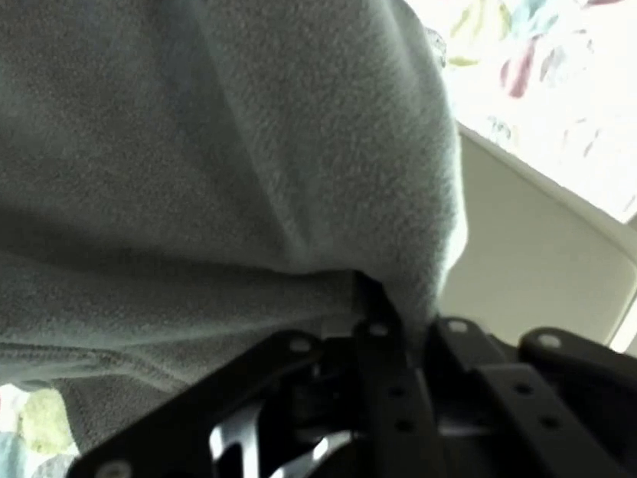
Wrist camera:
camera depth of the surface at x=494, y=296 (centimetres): 44
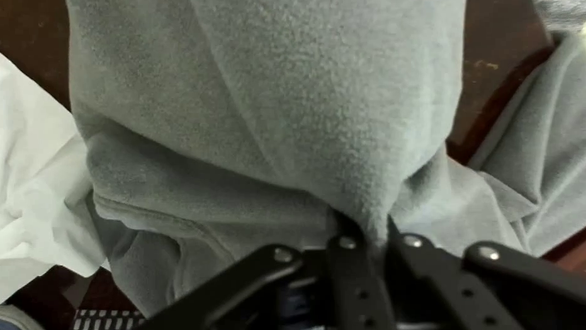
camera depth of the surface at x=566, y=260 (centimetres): 41
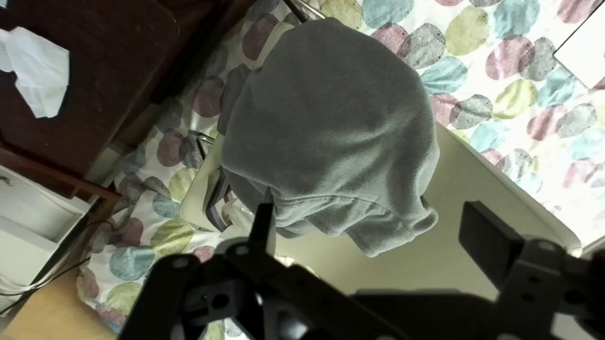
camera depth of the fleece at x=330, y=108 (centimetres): 33
